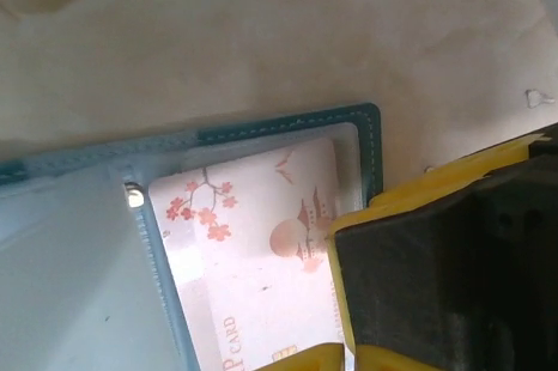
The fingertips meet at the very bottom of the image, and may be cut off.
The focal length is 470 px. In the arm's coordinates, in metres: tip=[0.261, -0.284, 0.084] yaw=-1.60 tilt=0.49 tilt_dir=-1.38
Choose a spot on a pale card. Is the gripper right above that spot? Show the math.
Pale card: at (254, 233)
Going straight down, the gripper lands at: (259, 247)
Offset right in the picture ≈ -0.001 m
Offset up in the picture ≈ 0.005 m
Picture right, in the arm's axes = (cos(yaw), sin(yaw)) = (cos(-1.60), sin(-1.60)) = (-0.029, -1.000)
Picture up, in the arm's axes = (-sin(yaw), cos(yaw)) = (1.000, -0.029)
Move = offset right × picture right + offset up × picture up = -0.001 × (-0.029, -1.000) + 0.005 × (1.000, -0.029) = (0.005, 0.001) m
New position = tip + move = (0.261, -0.284) + (0.005, 0.001) = (0.266, -0.283) m
Length of the move = √(0.005² + 0.001²) = 0.005 m
Lined up (within 0.02 m)? 0.005 < 0.02, so yes
